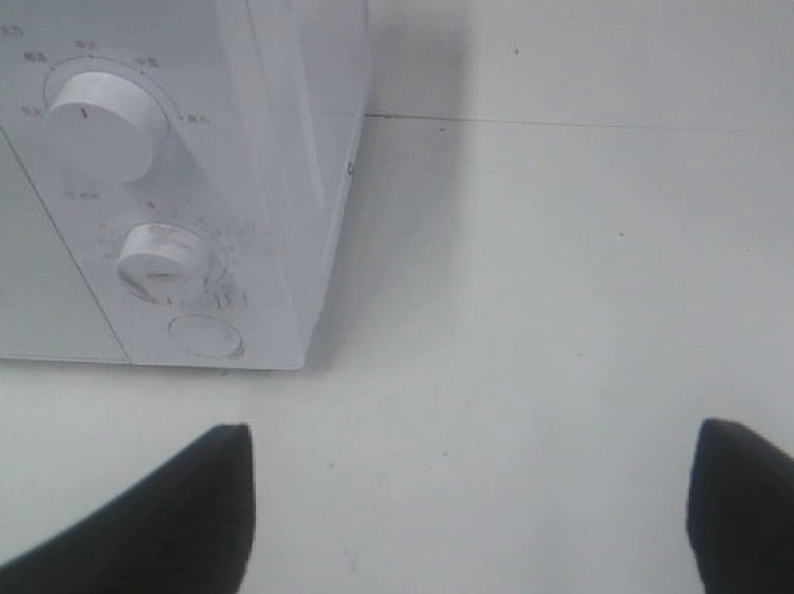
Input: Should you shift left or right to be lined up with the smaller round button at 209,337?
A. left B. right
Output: A. left
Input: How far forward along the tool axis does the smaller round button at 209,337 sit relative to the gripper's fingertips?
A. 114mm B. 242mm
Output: B. 242mm
